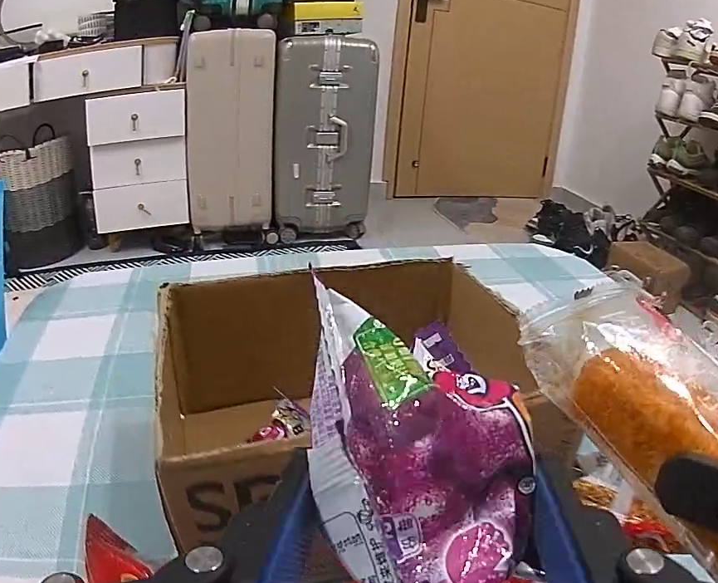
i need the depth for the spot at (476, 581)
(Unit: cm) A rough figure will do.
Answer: 9
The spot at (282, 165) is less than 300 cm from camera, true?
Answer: Yes.
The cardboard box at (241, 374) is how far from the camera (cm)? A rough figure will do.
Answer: 34
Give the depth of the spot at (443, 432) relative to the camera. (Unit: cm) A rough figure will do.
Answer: 10
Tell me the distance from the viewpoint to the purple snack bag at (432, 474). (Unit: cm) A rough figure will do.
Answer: 10
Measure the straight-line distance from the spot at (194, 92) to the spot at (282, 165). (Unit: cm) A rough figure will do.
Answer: 41
